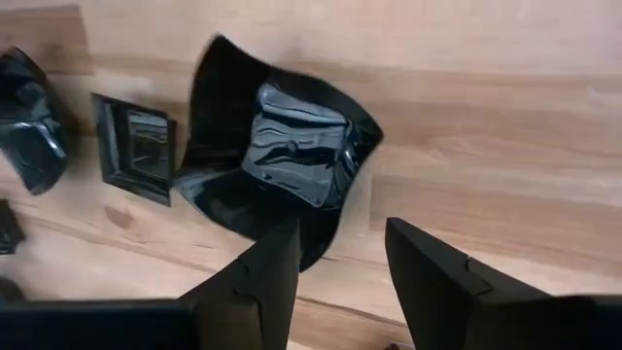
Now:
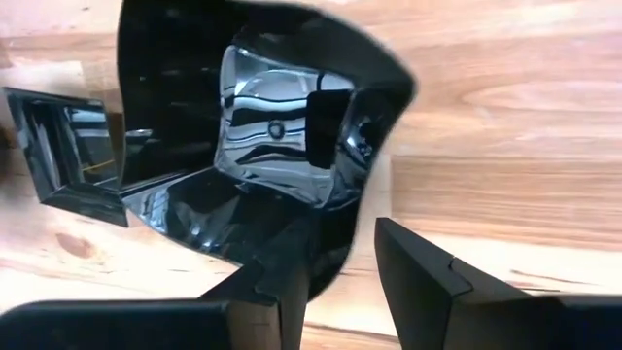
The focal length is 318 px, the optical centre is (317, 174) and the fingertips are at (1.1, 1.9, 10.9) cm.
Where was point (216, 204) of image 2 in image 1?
[241, 197]
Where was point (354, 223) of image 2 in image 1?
[338, 220]
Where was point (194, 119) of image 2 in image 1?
[235, 134]
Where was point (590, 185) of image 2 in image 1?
[508, 210]
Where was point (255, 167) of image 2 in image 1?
[273, 172]
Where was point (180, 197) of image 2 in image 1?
[216, 189]
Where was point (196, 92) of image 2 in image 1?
[239, 116]
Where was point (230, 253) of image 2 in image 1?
[250, 231]
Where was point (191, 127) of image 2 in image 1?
[230, 138]
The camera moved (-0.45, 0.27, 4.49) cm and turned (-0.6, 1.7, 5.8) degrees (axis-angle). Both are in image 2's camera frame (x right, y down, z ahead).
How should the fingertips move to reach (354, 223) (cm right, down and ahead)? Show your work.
Match in image 1: (338, 220)
Lens distortion: small
With the camera's turn undone = (338, 220) rotated by (0.6, -1.7, -5.8) degrees = (333, 215)
Disparity in x = 333 − 354 = -21 px
Pixels from centre = 333 − 317 = 16 px
Depth = (focal length × move right − pixels from centre × move ahead) ÷ disparity = (318 × (-0.45) − 16 × 4.49) ÷ (-21) = (-143.1 − 71.84) ÷ (-21) = -214.94 ÷ (-21) = 10.2 cm
Right of the camera = (x − centre x) × depth ÷ focal length = (354 − 317) × 10.2 ÷ 318 = 1.2 cm
Down from the camera = (y − centre y) × depth ÷ focal length = (223 − 174) × 10.2 ÷ 318 = 1.6 cm
Offset = (right, down, depth) − fingertips = (1.2, 1.6, 10.2) − (1.1, 1.9, 10.9) = (0.1, -0.3, -0.7) cm
Would closing now pinch that exact spot? yes
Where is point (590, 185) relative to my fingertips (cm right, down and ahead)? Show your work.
Match in image 1: (508, 210)
Lens distortion: small
With the camera's turn undone = (508, 210) rotated by (0.6, -1.7, -5.8) degrees = (498, 187)
Disparity in x = 498 − 590 = -92 px
Pixels from centre = 498 − 317 = 181 px
Depth = (focal length × move right − pixels from centre × move ahead) ÷ disparity = (318 × (-0.45) − 181 × 4.49) ÷ (-92) = (-143.1 − 812.69) ÷ (-92) = -955.79 ÷ (-92) = 10.4 cm
Right of the camera ≈ 9.1 cm
Down from the camera ≈ 0.3 cm
Offset = (right, down, depth) − fingertips = (9.1, 0.3, 10.4) − (1.1, 1.9, 10.9) = (8.0, -1.6, -0.5) cm
Would closing now pinch that exact spot? no
